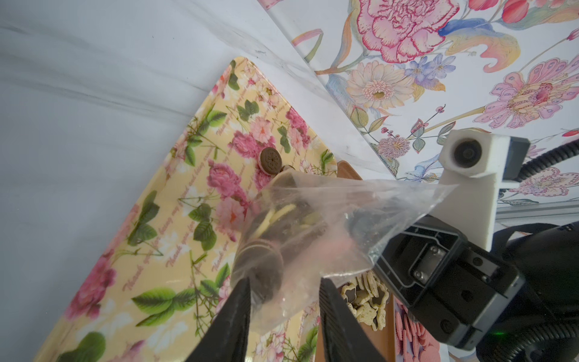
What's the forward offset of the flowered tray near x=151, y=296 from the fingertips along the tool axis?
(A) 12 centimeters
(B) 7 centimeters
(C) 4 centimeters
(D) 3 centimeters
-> (D) 3 centimeters
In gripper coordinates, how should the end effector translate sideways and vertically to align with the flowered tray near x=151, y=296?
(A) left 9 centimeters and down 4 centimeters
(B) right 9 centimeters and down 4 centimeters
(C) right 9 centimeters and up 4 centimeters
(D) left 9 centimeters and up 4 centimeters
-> (A) left 9 centimeters and down 4 centimeters
